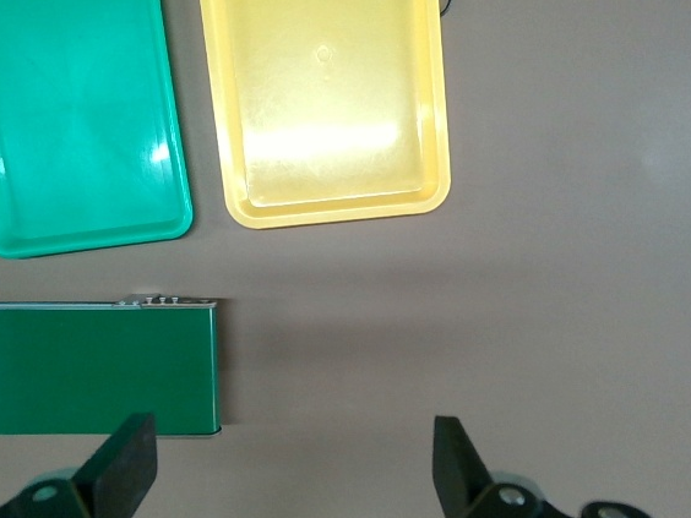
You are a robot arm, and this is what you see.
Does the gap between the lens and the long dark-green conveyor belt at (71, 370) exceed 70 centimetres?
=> nope
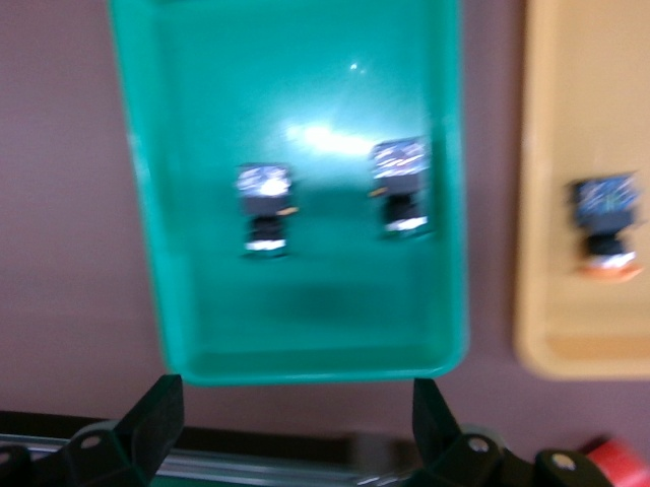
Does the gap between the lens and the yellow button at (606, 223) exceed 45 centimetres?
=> nope
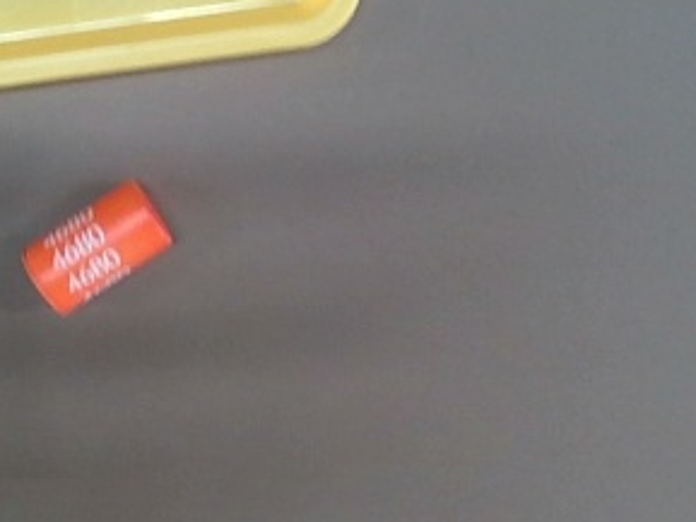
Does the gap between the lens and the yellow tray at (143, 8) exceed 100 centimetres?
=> nope
